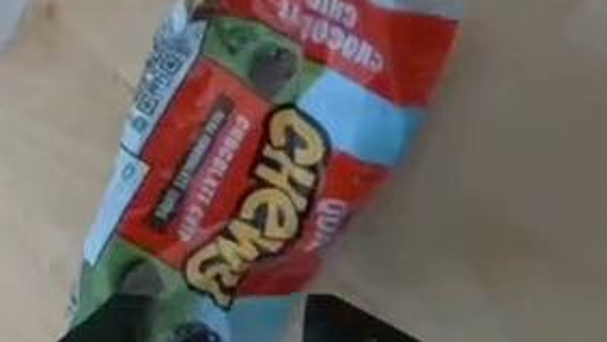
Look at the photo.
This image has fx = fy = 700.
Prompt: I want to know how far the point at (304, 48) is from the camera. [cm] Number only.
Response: 9.9

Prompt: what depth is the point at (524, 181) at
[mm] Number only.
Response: 105

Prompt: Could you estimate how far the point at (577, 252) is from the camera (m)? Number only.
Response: 0.105

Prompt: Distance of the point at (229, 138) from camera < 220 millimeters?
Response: Yes.

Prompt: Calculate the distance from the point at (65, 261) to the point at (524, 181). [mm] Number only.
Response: 91

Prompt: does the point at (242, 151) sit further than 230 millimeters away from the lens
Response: No.

